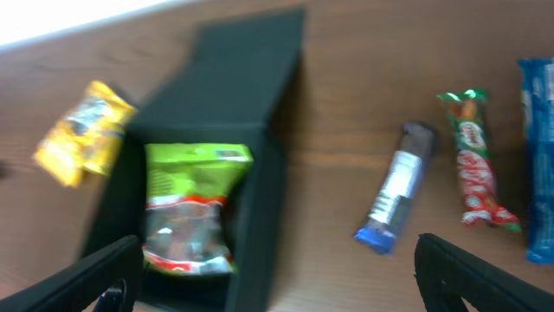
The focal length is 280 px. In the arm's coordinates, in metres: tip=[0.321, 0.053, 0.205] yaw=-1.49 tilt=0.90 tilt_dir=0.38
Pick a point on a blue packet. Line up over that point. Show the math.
Blue packet: at (537, 68)
Spot straight below the gripper: (349, 272)
Error right in the picture ~ 0.188 m
Error up in the picture ~ 0.170 m
Picture right, in the arm's axes = (cos(yaw), sin(yaw)) = (cos(-1.49), sin(-1.49)) = (0.081, -0.997)
Picture up, in the arm's axes = (-sin(yaw), cos(yaw)) = (0.997, 0.081)
Move = error right * picture right + error up * picture up = 0.188 * (0.081, -0.997) + 0.170 * (0.997, 0.081) = (0.185, -0.174) m
Goal = tip + move = (0.321, 0.053) + (0.185, -0.174) = (0.506, -0.121) m
Distance to move = sqrt(0.185**2 + (-0.174)**2) = 0.254 m
Lined up already (within 0.02 m)? 0.254 >= 0.02, so no
